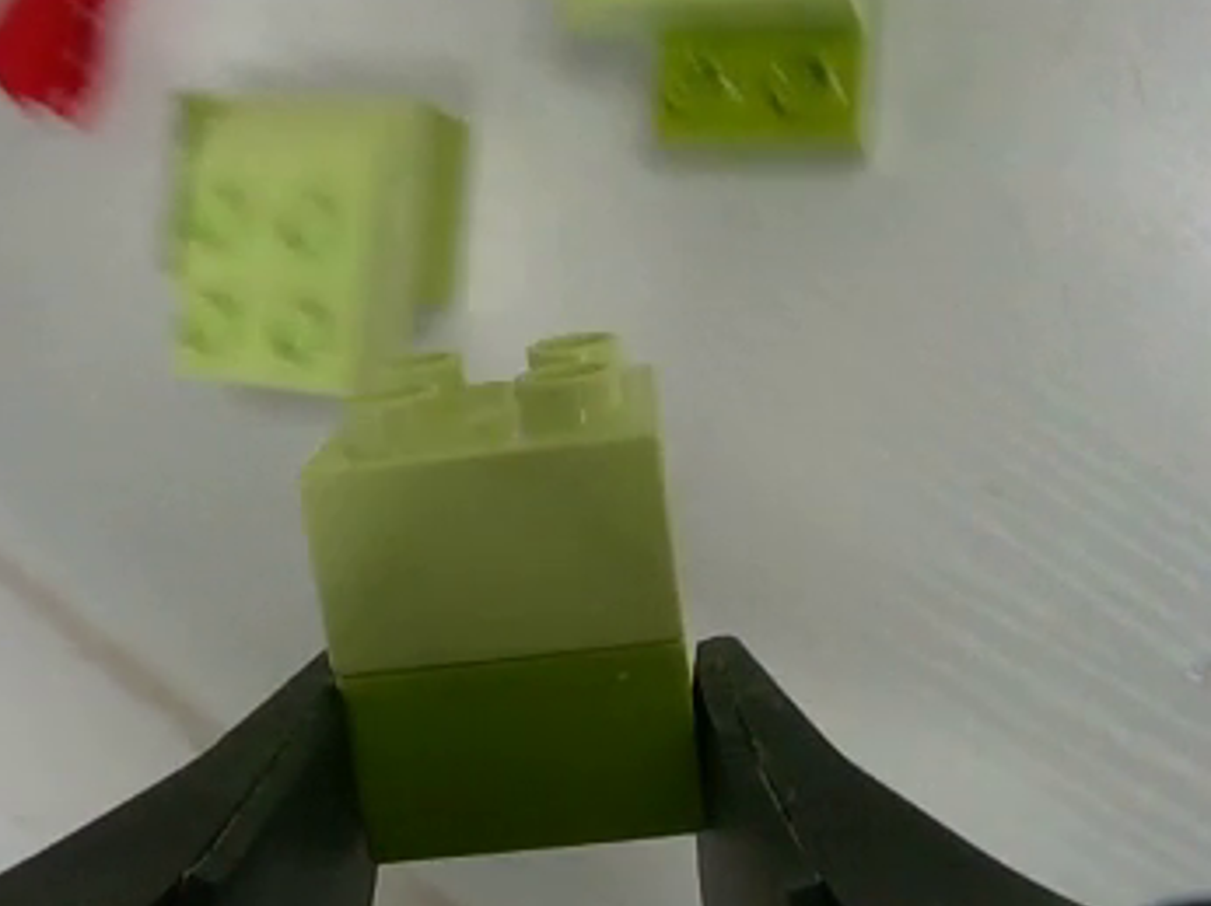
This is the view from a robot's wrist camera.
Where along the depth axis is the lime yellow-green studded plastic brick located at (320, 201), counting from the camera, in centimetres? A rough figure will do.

21 centimetres

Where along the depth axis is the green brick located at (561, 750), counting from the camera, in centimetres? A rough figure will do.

13 centimetres

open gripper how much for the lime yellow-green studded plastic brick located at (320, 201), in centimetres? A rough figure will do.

5 centimetres

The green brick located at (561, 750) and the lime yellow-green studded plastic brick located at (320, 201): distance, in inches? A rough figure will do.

4 inches

